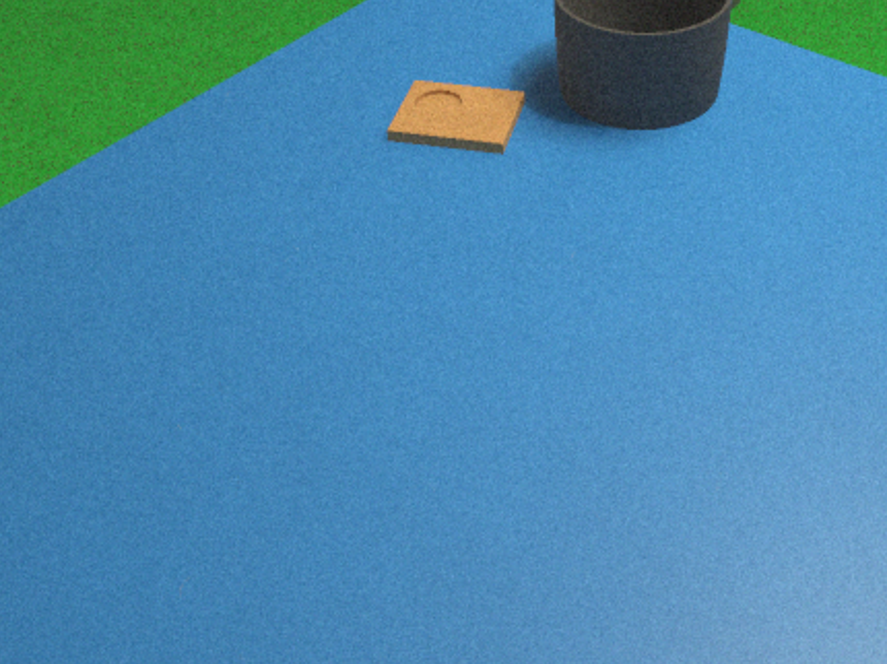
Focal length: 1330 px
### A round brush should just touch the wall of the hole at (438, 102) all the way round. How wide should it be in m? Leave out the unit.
0.035

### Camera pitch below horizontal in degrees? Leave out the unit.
42

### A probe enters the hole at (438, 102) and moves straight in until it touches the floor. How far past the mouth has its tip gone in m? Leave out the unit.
0.004

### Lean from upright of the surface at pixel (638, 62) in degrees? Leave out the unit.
2

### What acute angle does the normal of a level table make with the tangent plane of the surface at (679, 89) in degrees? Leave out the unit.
4

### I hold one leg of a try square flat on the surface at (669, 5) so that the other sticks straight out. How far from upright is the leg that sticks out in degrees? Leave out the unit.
87

